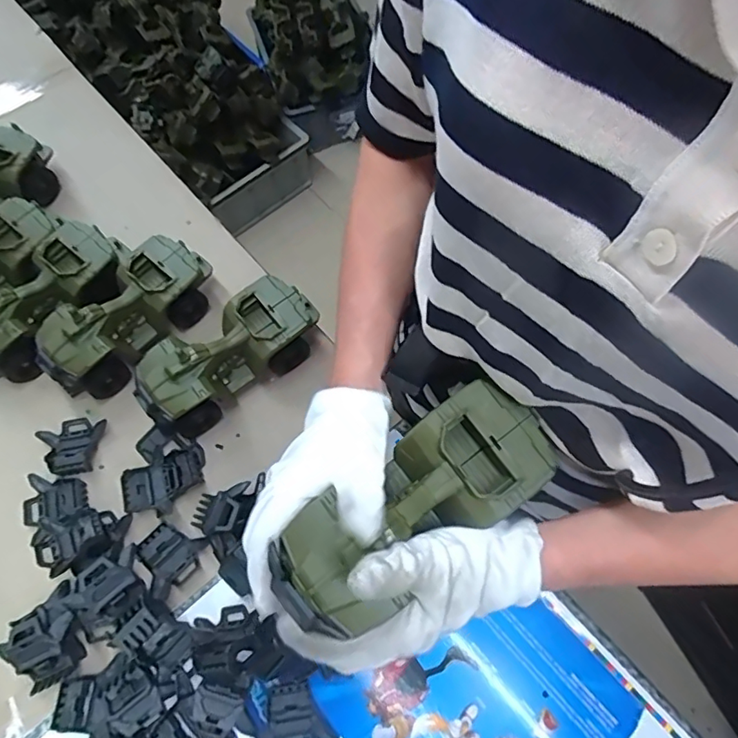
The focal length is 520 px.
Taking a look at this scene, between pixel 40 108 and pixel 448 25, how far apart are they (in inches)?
31.30

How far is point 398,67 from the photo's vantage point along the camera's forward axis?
31.5 cm

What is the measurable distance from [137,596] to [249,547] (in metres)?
0.218

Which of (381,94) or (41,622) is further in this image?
(41,622)

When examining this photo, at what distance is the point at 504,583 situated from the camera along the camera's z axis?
31.4 cm

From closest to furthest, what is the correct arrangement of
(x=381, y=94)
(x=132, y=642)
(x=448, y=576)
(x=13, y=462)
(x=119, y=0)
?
(x=448, y=576) → (x=381, y=94) → (x=132, y=642) → (x=13, y=462) → (x=119, y=0)

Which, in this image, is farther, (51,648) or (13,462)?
(13,462)

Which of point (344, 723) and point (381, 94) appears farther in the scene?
point (344, 723)

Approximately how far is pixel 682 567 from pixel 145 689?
418mm

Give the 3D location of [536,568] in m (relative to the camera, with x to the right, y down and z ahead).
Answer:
(0.102, 0.121, 0.316)

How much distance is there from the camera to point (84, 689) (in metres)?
0.437

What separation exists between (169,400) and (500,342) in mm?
329

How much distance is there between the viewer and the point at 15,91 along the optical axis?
29.26 inches

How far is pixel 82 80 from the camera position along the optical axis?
78.9 centimetres

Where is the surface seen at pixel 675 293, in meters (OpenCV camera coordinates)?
(0.110, -0.027, 0.186)

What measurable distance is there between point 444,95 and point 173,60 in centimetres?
133.2

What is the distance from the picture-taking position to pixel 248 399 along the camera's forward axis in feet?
1.831

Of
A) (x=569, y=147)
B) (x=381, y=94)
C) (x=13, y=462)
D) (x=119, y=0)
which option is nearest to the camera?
(x=569, y=147)

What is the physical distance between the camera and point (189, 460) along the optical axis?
513 millimetres

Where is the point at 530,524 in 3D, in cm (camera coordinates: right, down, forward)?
(10.2, 9.9, 32.8)

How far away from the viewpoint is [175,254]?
551 millimetres

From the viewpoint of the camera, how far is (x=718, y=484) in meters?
0.243

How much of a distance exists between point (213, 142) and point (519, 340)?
4.082ft
